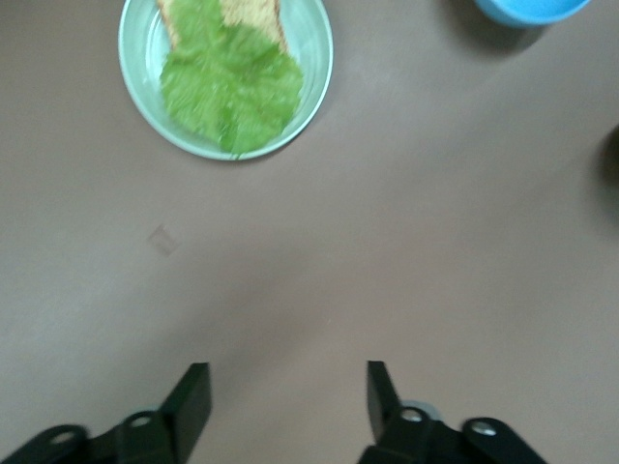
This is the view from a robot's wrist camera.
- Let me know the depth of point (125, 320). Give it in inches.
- 16.0 inches
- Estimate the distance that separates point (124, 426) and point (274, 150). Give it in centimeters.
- 31.9 centimeters
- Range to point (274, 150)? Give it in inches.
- 15.5 inches
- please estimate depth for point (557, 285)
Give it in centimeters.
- 44.3 centimeters
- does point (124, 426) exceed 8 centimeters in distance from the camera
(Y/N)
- Y
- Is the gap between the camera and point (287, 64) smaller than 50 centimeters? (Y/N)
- Y
